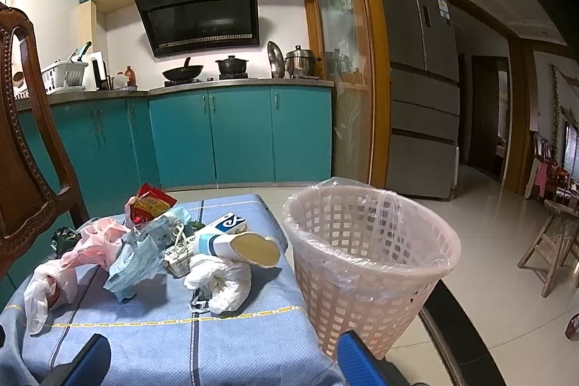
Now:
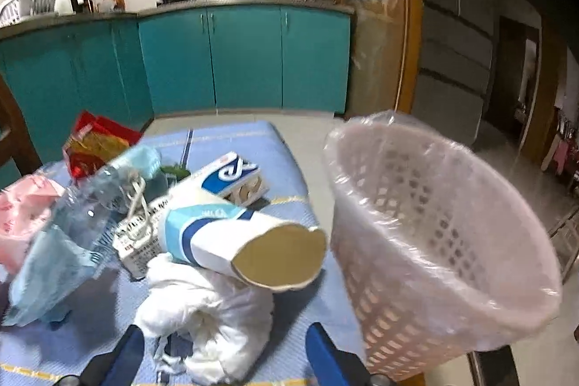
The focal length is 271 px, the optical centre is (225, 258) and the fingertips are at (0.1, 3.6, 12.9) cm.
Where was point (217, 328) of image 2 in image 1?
[224, 284]
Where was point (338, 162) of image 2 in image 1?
[291, 214]
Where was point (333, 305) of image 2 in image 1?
[285, 283]
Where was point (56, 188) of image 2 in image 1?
[124, 228]
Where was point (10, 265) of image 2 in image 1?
[104, 259]
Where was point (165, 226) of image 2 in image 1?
[198, 241]
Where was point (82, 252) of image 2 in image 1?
[157, 252]
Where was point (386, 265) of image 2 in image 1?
[314, 261]
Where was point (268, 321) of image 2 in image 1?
[249, 282]
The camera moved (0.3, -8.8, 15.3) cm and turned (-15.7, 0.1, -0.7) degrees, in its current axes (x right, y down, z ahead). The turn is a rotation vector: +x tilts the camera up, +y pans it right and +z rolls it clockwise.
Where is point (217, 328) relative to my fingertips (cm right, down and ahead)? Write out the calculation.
Same point in image 1: (224, 284)
Lens distortion: small
Corrected for the turn = (224, 284) rotated by (15.7, -0.1, 0.7) degrees = (224, 209)
Disparity in y = 209 - 328 = -119 px
Pixels from centre = 209 - 258 = -49 px
Depth = (focal length * move down - pixels from centre * move ahead) / disparity = (271 * (-8.8) - (-49) * 15.3) / (-119) = (-2384.8 - (-749.7)) / (-119) = -1635.1 / (-119) = 13.7 cm
Right of the camera = (x - centre x) * depth / focal length = (217 - 225) * 13.7 / 271 = -0.4 cm
Down from the camera = (y - centre y) * depth / focal length = (328 - 258) * 13.7 / 271 = 3.5 cm
Offset = (right, down, depth) - fingertips = (-0.4, 3.5, 13.7) - (0.1, 3.6, 12.9) = (-0.5, -0.1, 0.8) cm
Between the fingers? maybe
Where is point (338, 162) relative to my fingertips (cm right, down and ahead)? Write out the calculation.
Same point in image 1: (291, 214)
Lens distortion: too large to triangulate
Estimated depth ~ 18.6 cm
Right of the camera ~ 8.7 cm
Down from the camera ~ -7.3 cm
Offset = (right, down, depth) - fingertips = (8.7, -7.3, 18.6) - (0.1, 3.6, 12.9) = (8.6, -10.9, 5.7) cm
Between the fingers? no
